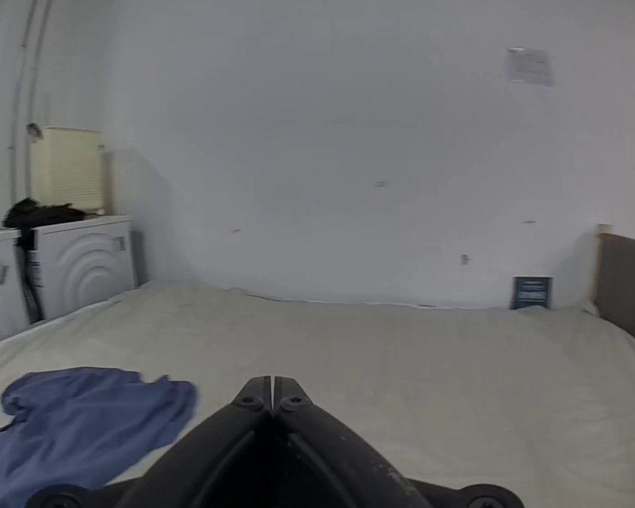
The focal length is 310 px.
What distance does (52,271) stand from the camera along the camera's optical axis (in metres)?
0.946

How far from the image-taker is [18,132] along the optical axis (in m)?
1.229

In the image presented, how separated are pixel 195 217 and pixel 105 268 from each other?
524 mm

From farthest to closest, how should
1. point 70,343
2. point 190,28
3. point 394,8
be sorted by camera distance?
point 190,28 → point 394,8 → point 70,343

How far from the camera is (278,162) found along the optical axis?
126.5cm

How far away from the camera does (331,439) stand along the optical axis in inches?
2.79

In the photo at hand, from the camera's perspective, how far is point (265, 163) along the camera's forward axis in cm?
128.2

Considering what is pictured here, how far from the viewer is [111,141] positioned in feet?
4.942

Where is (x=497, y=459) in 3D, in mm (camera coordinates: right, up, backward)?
(303, -331, -378)

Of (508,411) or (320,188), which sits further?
(320,188)

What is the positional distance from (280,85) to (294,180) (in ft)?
1.404

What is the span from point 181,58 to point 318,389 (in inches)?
64.18

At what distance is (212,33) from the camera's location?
1.223 m

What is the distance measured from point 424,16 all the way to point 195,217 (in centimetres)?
140.7

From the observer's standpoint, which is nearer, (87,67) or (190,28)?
(190,28)

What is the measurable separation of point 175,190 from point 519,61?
5.582 feet

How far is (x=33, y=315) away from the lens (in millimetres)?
881

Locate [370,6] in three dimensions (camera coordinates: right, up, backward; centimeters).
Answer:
(26.4, 105.0, -103.5)

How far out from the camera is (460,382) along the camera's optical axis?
0.613m

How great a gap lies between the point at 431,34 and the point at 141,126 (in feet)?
5.004

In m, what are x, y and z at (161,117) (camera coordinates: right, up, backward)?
(-0.812, 0.727, -1.381)

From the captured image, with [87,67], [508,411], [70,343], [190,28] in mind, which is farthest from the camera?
[87,67]

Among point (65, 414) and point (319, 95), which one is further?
point (319, 95)
